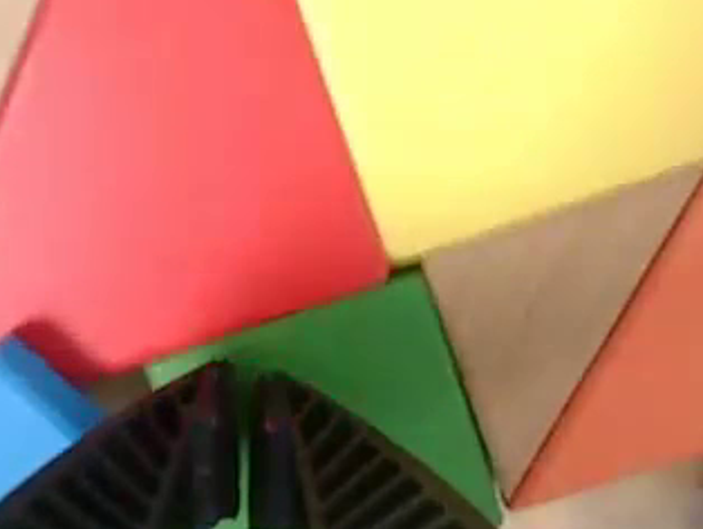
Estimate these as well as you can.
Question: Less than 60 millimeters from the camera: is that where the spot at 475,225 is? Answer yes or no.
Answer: no

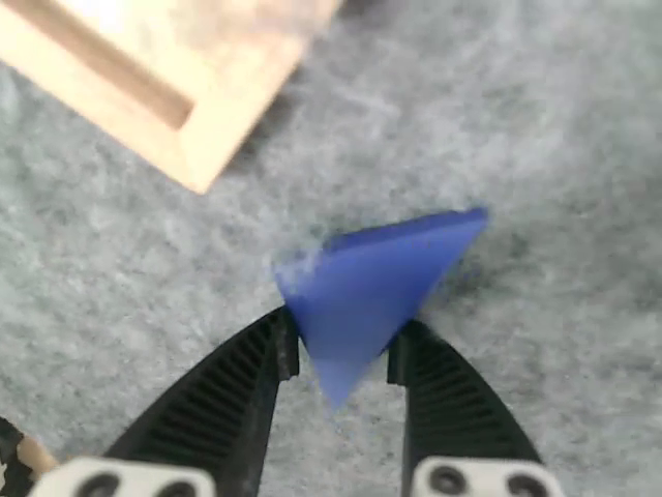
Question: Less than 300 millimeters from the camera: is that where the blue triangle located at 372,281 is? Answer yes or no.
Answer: yes

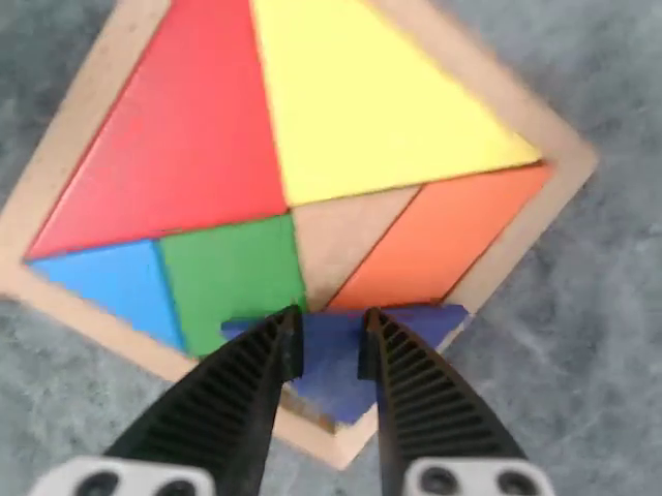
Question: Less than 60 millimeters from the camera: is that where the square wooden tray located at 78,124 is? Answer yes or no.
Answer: no

